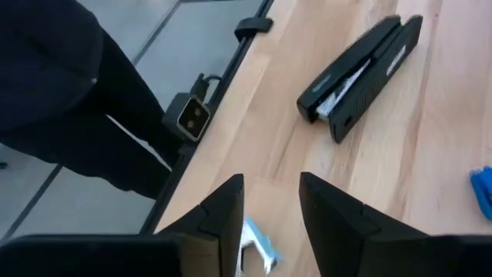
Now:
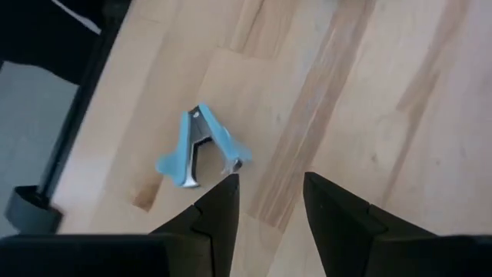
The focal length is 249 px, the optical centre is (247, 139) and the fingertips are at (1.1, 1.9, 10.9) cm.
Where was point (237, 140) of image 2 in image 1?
[272, 245]
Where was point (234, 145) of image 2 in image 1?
[270, 249]
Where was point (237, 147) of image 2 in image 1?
[272, 250]
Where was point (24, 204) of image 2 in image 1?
out of view
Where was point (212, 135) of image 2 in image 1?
[255, 241]
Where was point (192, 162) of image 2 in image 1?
[241, 262]
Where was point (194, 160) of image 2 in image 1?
[241, 260]
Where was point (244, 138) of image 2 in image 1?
[277, 243]
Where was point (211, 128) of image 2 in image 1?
[254, 234]
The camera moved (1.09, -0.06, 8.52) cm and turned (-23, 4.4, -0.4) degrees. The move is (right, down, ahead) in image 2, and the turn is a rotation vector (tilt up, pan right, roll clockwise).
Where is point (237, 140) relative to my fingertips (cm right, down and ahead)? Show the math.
In image 1: (272, 245)
Lens distortion: small
With the camera's turn undone = (272, 245) rotated by (23, -4.4, 0.4) degrees = (251, 139)
Disparity in x = 251 - 237 = 14 px
Pixels from centre = 251 - 247 = 4 px
Depth = (focal length * move right - pixels from centre * move ahead) / disparity = (249 * 1.09 - 4 * 8.52) / 14 = (271.41 - 34.08) / 14 = 237.33 / 14 = 17.0 cm
Right of the camera = (x - centre x) * depth / focal length = (237 - 247) * 17.0 / 249 = -0.7 cm
Down from the camera = (y - centre y) * depth / focal length = (140 - 139) * 17.0 / 249 = 0.1 cm
From the fingertips = (right, down, depth) - fingertips = (-0.7, 0.1, 17.0) - (1.1, 1.9, 10.9) = (-1.8, -1.8, 6.1) cm
Would closing now pinch that exact spot? no
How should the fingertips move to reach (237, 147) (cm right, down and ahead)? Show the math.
In image 1: (272, 250)
Lens distortion: small
With the camera's turn undone = (272, 250) rotated by (23, -4.4, 0.4) degrees = (251, 143)
Disparity in x = 251 - 237 = 14 px
Pixels from centre = 251 - 247 = 4 px
Depth = (focal length * move right - pixels from centre * move ahead) / disparity = (249 * 1.09 - 4 * 8.52) / 14 = (271.41 - 34.08) / 14 = 237.33 / 14 = 17.0 cm
Right of the camera = (x - centre x) * depth / focal length = (237 - 247) * 17.0 / 249 = -0.7 cm
Down from the camera = (y - centre y) * depth / focal length = (147 - 139) * 17.0 / 249 = 0.5 cm
From the fingertips = (right, down, depth) - fingertips = (-0.7, 0.5, 17.0) - (1.1, 1.9, 10.9) = (-1.8, -1.4, 6.1) cm
Would closing now pinch that exact spot? no
